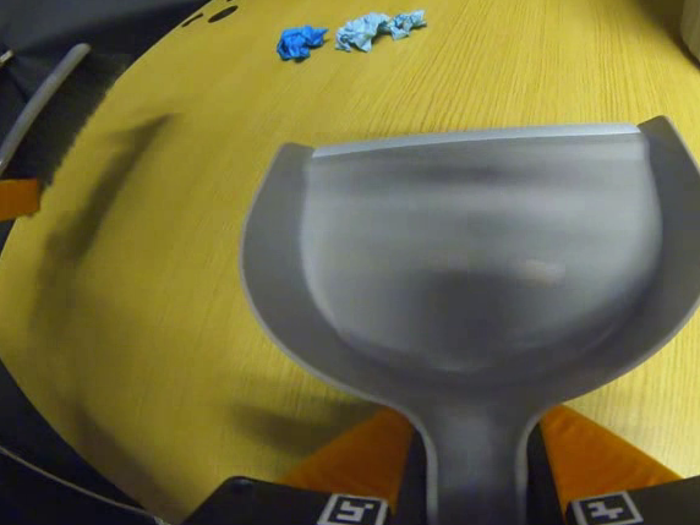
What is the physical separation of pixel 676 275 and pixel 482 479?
11.1 cm

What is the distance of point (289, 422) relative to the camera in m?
0.176

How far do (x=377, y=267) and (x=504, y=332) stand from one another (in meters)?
0.064

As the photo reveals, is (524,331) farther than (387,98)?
No

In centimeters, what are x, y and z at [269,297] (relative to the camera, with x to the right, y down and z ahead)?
(-3.3, 1.6, 15.6)

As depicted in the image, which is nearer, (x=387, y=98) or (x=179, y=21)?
(x=387, y=98)

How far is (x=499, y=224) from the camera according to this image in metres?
0.159

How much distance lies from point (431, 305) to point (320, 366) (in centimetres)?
5.6

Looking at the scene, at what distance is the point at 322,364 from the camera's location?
0.447 feet

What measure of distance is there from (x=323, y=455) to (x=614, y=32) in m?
0.381

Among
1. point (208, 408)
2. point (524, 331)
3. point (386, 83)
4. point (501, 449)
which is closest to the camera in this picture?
point (501, 449)

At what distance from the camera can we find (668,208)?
124 mm

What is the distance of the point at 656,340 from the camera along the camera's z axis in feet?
0.322

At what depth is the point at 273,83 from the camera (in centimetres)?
31.5

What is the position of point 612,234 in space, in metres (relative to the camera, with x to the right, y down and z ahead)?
(0.108, -0.012, 0.137)

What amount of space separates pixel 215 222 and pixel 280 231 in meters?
0.093

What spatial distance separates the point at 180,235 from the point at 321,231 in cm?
13.0

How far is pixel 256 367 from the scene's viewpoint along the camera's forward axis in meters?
0.196

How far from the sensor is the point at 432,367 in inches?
5.83

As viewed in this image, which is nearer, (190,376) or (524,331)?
(524,331)

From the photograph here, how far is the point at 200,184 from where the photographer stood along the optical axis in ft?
0.920

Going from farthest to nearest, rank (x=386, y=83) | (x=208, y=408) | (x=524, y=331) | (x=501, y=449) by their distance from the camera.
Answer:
(x=386, y=83) → (x=208, y=408) → (x=524, y=331) → (x=501, y=449)

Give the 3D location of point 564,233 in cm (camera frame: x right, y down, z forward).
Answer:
(8.9, -1.3, 14.6)
